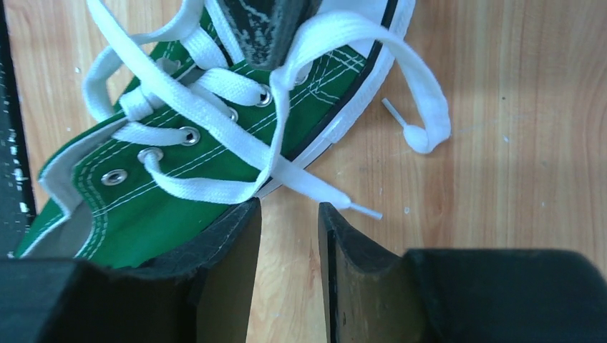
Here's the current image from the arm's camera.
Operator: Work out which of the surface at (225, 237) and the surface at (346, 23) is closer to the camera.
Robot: the surface at (346, 23)
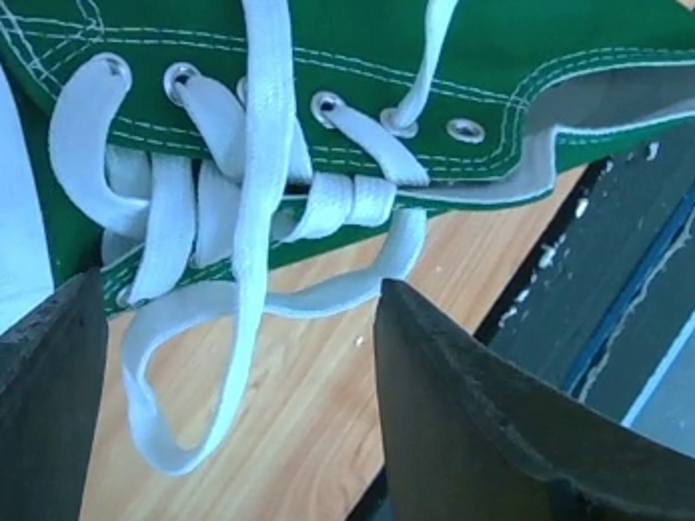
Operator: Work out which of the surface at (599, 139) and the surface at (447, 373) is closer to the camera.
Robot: the surface at (447, 373)
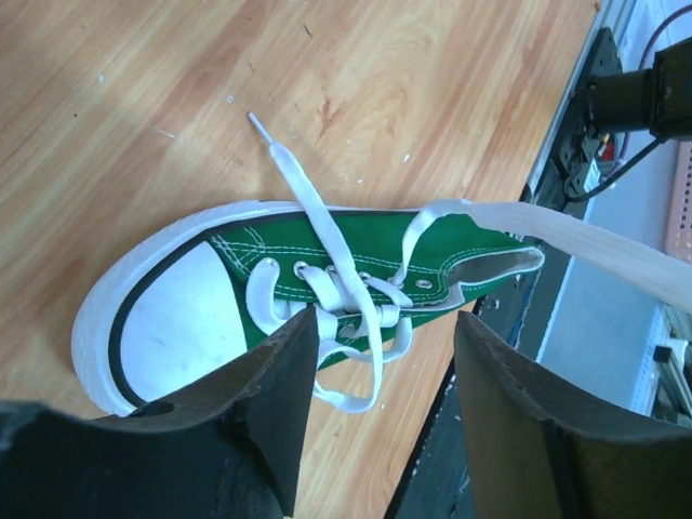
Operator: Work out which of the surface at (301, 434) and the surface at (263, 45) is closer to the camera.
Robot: the surface at (301, 434)
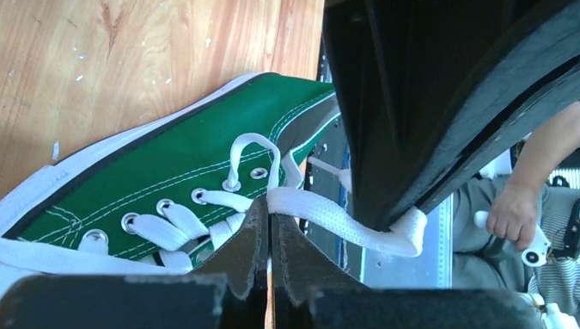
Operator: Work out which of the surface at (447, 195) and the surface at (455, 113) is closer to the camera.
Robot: the surface at (455, 113)
